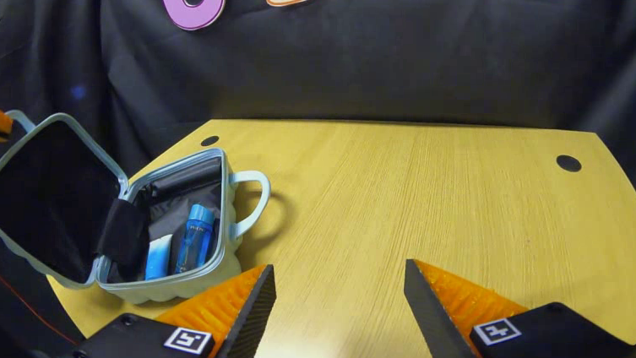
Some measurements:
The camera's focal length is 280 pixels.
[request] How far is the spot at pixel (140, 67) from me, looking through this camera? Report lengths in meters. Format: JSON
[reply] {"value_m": 0.728}
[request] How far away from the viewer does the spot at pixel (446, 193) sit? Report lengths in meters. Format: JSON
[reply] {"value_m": 0.421}
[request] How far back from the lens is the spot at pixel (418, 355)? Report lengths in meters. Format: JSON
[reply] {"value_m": 0.225}
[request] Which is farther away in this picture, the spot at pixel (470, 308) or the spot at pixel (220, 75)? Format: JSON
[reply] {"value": "spot at pixel (220, 75)"}
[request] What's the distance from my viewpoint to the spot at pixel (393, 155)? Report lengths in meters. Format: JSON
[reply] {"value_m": 0.533}
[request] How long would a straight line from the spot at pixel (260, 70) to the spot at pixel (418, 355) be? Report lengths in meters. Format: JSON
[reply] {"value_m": 0.724}
